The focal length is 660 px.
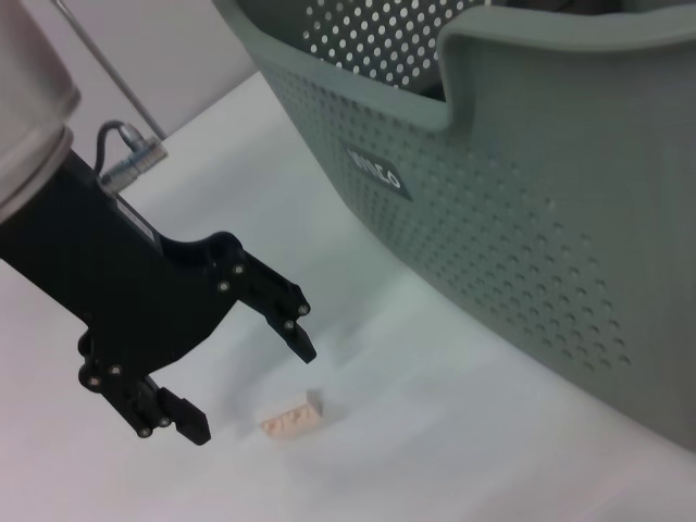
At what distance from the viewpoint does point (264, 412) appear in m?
0.373

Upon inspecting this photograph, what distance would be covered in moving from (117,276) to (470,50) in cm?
16.7

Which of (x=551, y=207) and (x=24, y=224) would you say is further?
(x=24, y=224)

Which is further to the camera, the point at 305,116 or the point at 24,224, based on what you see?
the point at 305,116

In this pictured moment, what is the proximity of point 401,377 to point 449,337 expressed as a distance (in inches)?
1.30

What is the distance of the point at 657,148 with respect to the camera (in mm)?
143

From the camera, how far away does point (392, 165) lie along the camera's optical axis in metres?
0.274

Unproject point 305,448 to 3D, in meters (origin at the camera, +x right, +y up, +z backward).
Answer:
(-0.026, -0.096, -0.344)

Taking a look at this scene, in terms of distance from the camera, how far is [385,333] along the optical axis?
14.63 inches

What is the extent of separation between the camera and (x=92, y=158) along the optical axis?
67.8 centimetres

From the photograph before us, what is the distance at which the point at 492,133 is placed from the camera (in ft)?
0.610

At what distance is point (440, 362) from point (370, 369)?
0.041 metres

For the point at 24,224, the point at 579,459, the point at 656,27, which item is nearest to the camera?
the point at 656,27

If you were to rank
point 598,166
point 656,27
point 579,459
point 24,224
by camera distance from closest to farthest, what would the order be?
point 656,27 < point 598,166 < point 24,224 < point 579,459

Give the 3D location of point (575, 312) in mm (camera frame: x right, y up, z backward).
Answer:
(77, -17, -231)

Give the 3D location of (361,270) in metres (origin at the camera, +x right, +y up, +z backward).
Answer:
(0.004, -0.003, -0.416)

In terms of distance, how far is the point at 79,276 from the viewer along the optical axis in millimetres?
252

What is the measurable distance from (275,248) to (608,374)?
10.89 inches

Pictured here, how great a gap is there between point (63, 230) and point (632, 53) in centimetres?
19.7

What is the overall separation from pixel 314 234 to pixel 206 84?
31.9 cm

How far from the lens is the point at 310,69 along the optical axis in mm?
268

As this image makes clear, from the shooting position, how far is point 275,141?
583 mm

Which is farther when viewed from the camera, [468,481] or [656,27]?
[468,481]
